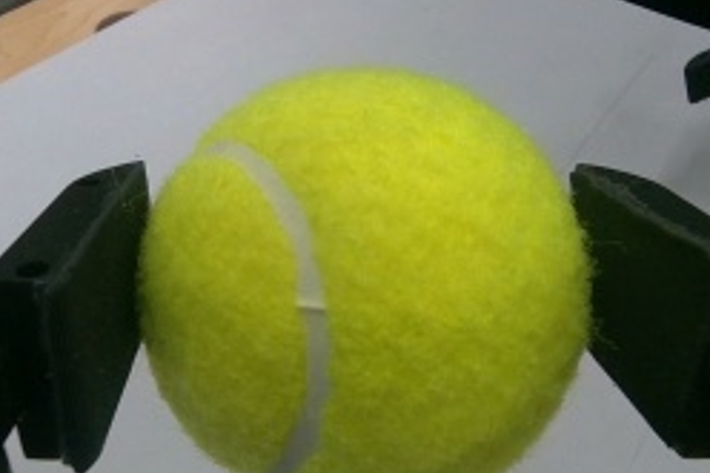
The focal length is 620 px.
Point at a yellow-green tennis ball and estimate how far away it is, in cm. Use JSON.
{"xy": [365, 262], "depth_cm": 7.9}
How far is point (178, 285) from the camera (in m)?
0.090
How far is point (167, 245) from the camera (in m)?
0.093
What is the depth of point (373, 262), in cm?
7.9
